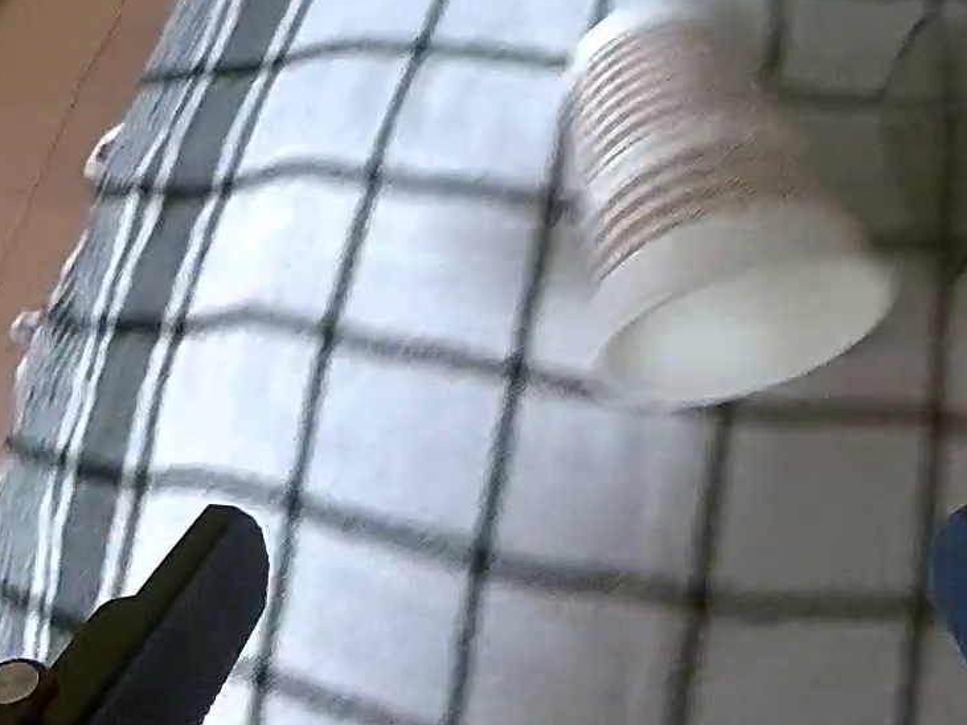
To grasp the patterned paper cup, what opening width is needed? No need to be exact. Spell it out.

Fifty-seven millimetres

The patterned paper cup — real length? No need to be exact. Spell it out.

One hundred two millimetres

